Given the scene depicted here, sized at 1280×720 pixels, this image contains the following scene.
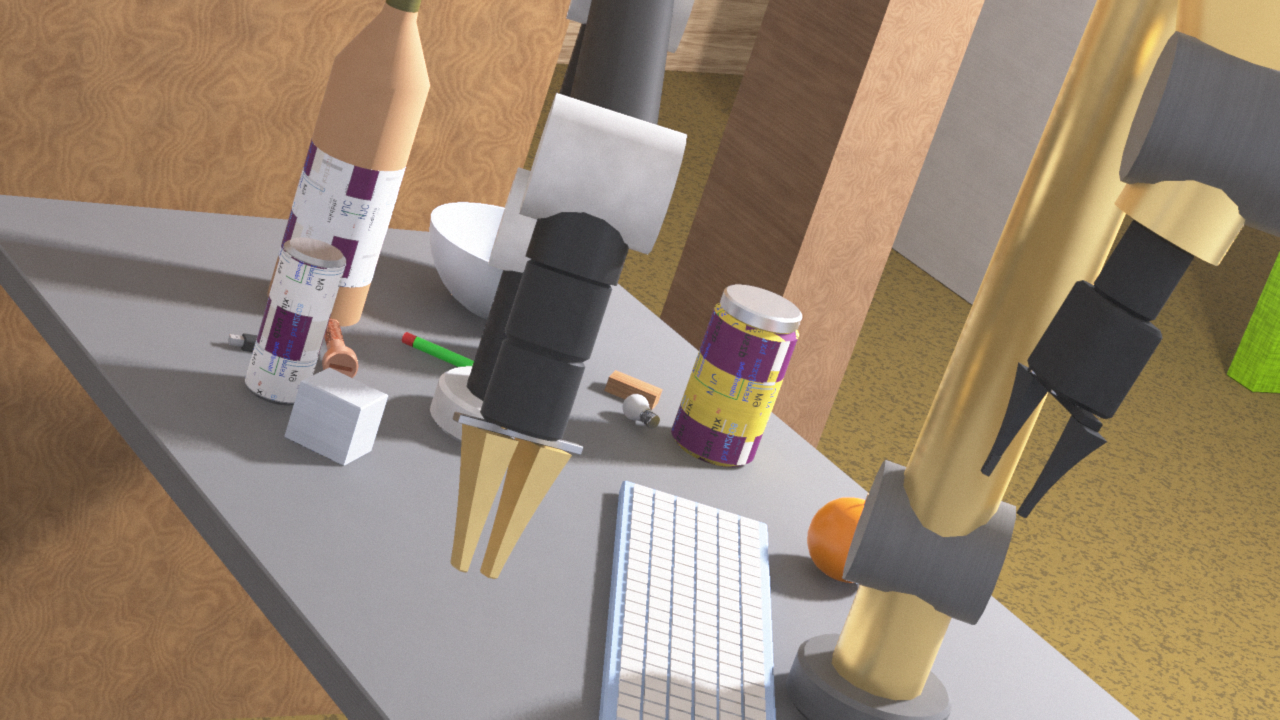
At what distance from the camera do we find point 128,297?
2.26 meters

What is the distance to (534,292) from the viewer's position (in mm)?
1754

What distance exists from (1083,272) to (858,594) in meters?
0.32

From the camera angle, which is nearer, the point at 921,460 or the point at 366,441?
the point at 921,460

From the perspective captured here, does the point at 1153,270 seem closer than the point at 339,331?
Yes

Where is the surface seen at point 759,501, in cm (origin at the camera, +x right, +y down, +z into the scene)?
(10.6, 12.6, 229.1)

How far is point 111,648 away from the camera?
288.9 cm

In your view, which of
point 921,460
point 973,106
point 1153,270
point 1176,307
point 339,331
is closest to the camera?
point 1153,270

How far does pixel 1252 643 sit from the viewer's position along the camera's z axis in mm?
4261

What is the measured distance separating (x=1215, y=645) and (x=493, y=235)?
6.677ft

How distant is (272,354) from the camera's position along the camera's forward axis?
2.13 meters

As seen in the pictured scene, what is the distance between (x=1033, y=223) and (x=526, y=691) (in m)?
0.48

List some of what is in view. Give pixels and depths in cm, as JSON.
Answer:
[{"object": "keyboard", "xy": [687, 613], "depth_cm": 199.4}, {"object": "bolt", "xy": [338, 351], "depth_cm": 222.4}]

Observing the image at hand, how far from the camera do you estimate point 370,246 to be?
233.5 centimetres

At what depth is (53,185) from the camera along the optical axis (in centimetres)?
257.9

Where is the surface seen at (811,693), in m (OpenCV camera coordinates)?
(0.128, 0.248, 1.923)

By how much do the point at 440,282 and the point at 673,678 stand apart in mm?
763

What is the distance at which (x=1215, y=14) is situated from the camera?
1.53 m
